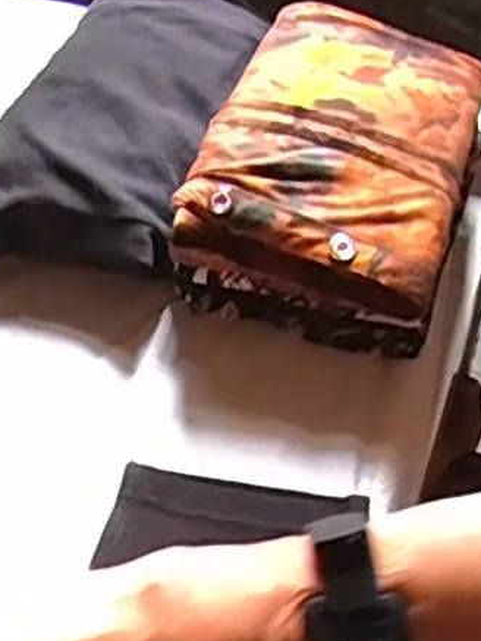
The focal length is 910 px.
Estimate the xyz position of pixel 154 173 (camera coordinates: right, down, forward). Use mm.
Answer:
(-53, -91, 567)

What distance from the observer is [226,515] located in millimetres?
483

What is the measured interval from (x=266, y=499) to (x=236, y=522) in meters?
0.020

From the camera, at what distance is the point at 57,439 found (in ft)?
1.728

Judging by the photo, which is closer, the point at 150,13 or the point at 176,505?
the point at 176,505

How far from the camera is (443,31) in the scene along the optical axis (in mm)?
2034

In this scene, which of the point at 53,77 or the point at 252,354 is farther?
the point at 53,77

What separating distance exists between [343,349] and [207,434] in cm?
10.1

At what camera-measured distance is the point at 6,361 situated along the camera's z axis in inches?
22.01

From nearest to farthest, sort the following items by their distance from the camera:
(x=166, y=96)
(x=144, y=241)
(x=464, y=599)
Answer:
(x=464, y=599), (x=144, y=241), (x=166, y=96)

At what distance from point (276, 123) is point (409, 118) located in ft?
0.303

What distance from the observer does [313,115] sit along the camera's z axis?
1.809ft

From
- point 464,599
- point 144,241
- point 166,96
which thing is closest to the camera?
point 464,599

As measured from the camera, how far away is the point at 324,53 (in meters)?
0.620

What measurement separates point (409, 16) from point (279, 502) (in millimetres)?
1777

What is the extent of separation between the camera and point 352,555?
0.323 metres

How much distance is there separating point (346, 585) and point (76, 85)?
1.359ft

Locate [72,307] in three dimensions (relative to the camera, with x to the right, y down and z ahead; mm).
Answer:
(-104, -9, 577)

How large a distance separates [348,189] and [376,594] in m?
0.267

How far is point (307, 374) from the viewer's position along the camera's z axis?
1.768 ft

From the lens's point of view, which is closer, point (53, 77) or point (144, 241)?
point (144, 241)

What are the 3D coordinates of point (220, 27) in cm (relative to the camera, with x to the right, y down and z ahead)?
(-1.5, -21.5, 66.0)

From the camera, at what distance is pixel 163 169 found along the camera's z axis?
1.876 ft
